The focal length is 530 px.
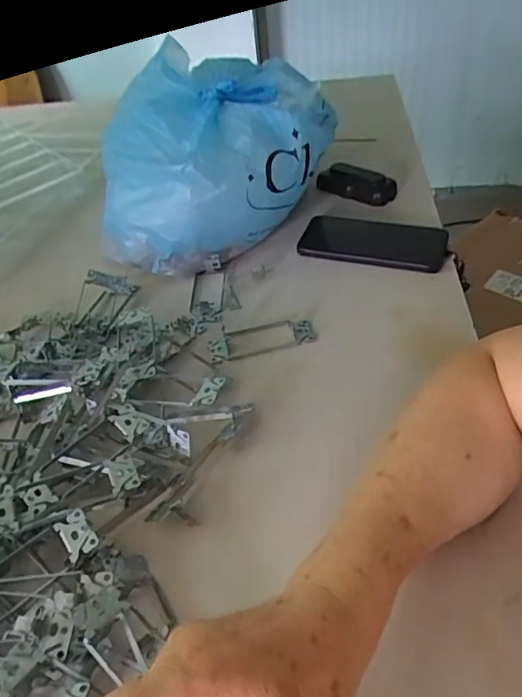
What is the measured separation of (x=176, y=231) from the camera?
585mm

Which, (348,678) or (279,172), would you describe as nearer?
(348,678)

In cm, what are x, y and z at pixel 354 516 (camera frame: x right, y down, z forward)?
(5.5, 9.8, 31.3)

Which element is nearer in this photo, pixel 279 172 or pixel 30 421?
pixel 30 421

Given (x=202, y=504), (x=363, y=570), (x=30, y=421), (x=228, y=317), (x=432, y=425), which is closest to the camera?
(x=363, y=570)

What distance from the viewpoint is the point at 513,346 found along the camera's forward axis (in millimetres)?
370

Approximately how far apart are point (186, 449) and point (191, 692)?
22.4 centimetres

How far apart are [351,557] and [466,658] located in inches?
4.21

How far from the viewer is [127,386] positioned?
1.551 ft

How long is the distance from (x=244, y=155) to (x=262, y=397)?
255mm

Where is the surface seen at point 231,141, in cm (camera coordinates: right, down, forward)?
(-3.1, -22.2, 57.2)

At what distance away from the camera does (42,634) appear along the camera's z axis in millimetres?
326

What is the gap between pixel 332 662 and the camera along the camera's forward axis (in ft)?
0.791

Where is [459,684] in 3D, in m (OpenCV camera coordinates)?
(0.114, 0.193, 0.308)

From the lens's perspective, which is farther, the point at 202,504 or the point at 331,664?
the point at 202,504

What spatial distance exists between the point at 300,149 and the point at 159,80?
8.01 inches

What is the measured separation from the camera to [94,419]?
1.521ft

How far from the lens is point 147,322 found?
1.736ft

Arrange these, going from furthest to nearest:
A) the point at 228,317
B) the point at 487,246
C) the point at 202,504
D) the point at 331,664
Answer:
the point at 487,246 > the point at 228,317 > the point at 202,504 > the point at 331,664

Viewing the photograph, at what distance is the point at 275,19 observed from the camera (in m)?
1.851

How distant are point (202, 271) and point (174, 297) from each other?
0.150 ft

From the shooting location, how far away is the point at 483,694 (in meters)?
0.304

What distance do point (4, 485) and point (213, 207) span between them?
0.336m
